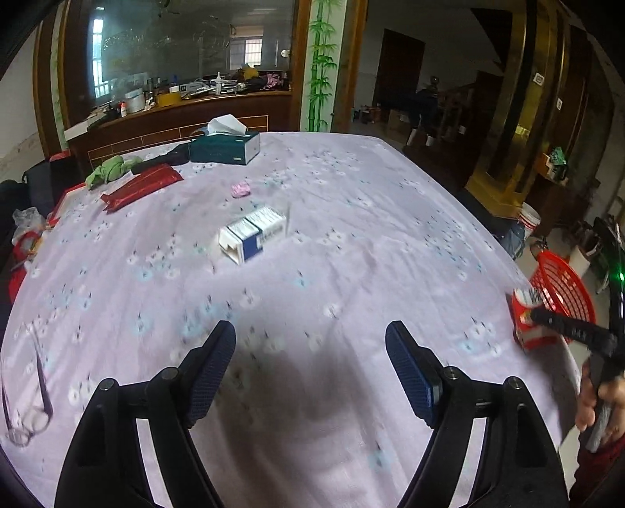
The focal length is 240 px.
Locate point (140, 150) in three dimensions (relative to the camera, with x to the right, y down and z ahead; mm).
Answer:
(-510, -330, 530)

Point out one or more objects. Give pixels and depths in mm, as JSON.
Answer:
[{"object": "small pink crumple", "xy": [240, 190], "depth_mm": 365}]

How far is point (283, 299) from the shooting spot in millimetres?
244

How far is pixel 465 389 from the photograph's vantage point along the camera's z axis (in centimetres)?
5.9

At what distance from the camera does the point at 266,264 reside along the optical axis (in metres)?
0.28

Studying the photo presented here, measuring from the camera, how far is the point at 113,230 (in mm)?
293

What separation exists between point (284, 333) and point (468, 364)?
19.7 cm

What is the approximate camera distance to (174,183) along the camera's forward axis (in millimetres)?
399

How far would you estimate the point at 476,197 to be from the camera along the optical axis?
1.76 meters

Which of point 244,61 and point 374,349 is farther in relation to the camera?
point 244,61

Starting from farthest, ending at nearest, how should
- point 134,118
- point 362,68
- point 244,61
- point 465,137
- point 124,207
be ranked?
1. point 362,68
2. point 465,137
3. point 244,61
4. point 134,118
5. point 124,207

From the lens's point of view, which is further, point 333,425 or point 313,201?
point 313,201

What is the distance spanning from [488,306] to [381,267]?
161 millimetres

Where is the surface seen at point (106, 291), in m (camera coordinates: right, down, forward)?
(-0.256, 0.039, 0.217)

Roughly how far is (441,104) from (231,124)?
10.195 feet

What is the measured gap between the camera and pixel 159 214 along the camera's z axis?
1.074 ft

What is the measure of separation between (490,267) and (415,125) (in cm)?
326.6

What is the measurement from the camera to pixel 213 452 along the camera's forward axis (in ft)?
0.43
